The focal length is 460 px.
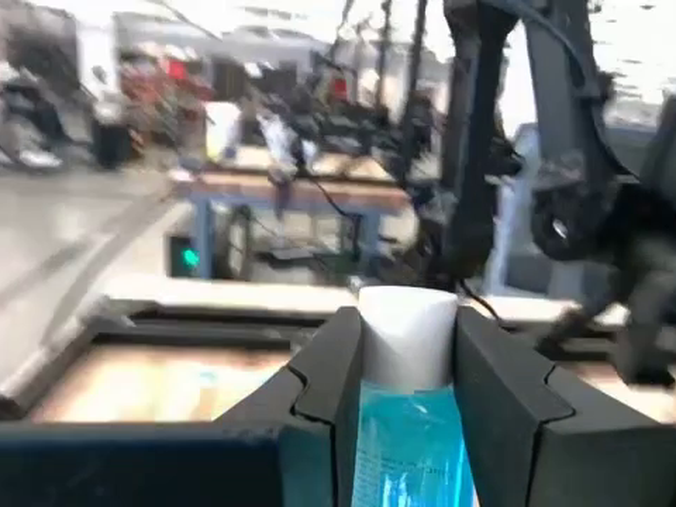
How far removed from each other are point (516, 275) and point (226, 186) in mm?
1040

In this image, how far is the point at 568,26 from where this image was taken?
1.136 feet

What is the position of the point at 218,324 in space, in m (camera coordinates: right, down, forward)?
(-0.141, 0.085, 0.551)

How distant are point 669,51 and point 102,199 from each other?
14.862ft

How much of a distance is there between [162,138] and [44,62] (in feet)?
4.059

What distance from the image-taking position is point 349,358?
0.079m

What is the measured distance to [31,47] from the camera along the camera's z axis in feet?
14.155

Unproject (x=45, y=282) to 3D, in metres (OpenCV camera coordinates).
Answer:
(-1.664, 0.166, 2.670)

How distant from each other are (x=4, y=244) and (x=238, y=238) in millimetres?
1747

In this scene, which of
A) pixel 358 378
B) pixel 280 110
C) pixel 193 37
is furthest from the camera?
pixel 193 37

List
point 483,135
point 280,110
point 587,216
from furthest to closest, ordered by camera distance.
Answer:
point 280,110 → point 483,135 → point 587,216

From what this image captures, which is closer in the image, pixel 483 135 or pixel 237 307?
pixel 483 135

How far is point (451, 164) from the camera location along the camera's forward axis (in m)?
0.451

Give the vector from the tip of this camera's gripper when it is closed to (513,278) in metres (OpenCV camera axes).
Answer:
(0.607, 0.067, 1.476)

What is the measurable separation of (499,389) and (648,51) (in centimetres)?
345.1

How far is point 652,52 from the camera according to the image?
8.758 ft

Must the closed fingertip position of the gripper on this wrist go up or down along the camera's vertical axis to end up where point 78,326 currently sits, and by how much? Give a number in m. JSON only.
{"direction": "down", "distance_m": 0.059}

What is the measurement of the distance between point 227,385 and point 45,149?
16.509 ft

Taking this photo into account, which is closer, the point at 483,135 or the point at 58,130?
the point at 483,135

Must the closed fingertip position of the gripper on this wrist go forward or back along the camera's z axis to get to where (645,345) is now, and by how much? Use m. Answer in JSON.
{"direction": "forward", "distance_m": 0.087}

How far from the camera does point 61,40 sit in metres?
4.333

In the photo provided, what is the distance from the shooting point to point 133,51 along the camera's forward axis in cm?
433.2

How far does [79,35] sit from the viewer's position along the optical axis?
4.326 metres

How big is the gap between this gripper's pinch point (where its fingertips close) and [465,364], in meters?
0.023

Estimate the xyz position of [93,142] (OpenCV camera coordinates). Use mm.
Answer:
(-2390, -1084, 4583)

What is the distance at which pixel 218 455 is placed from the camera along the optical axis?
0.035 metres

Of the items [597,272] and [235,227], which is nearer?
[597,272]
